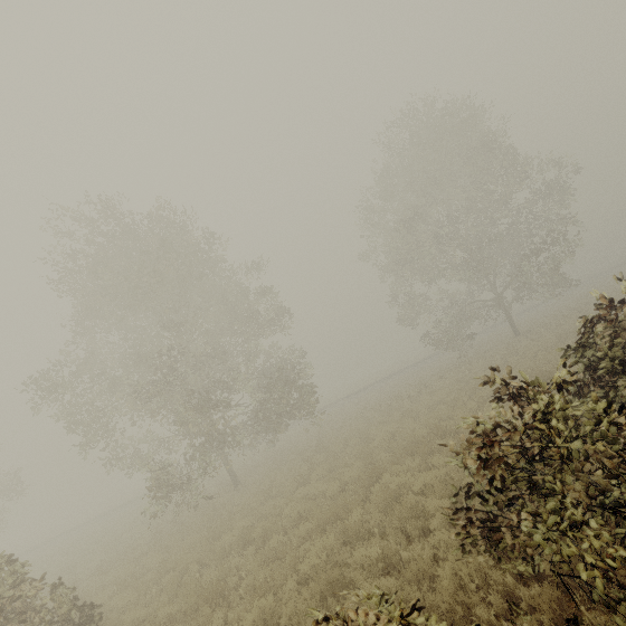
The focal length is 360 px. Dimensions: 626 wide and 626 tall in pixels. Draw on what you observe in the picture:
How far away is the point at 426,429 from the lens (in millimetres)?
13527

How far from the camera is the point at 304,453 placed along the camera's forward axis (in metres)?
20.6

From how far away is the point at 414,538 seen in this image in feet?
24.4

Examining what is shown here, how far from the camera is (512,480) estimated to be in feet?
13.7

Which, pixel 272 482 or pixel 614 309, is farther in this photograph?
pixel 272 482

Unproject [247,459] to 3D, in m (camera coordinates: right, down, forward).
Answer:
(-5.26, 11.75, 28.78)

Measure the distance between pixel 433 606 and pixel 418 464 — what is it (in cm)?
608

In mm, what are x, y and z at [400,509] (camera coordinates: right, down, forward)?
(1923, 4313, 7970)

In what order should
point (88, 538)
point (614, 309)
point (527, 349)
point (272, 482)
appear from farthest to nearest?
point (88, 538), point (527, 349), point (272, 482), point (614, 309)

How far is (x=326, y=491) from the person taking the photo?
11757 mm

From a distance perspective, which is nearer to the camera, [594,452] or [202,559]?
[594,452]

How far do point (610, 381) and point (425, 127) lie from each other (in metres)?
22.8

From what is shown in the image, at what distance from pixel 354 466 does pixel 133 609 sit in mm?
7834

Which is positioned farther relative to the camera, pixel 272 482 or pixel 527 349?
pixel 527 349

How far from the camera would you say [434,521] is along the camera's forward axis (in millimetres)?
7162

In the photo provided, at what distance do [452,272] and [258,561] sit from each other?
21978 millimetres

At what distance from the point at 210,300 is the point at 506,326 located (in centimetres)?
3098

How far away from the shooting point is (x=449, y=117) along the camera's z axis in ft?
79.3

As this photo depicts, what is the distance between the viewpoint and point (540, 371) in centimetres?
1466

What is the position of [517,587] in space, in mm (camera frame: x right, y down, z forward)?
(2758, 3715, 4943)

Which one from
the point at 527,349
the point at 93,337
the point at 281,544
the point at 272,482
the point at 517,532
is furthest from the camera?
the point at 93,337
